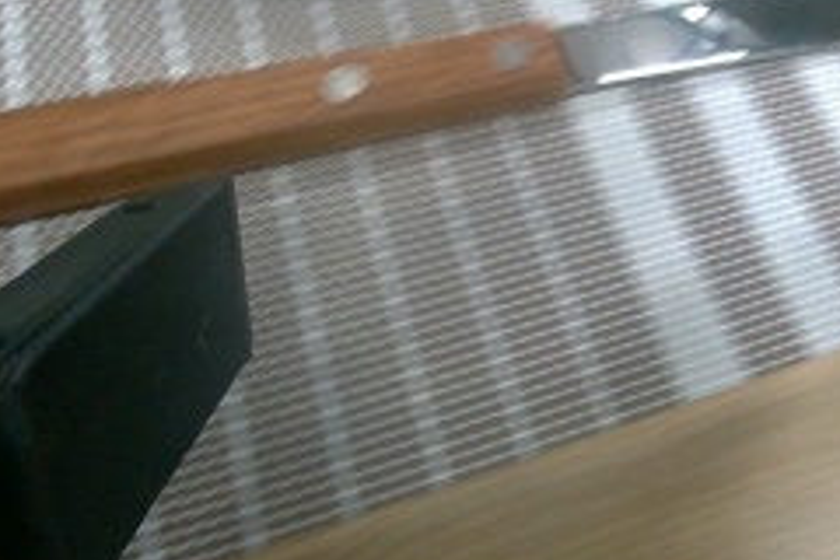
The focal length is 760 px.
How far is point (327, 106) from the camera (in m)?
0.115
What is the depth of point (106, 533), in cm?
6.4
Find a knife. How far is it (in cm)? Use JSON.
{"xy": [1, 169], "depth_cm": 10.4}
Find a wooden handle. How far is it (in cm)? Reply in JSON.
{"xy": [57, 155], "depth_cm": 10.6}
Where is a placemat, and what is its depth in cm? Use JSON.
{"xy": [537, 274], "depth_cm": 11.9}
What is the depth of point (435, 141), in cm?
12.7
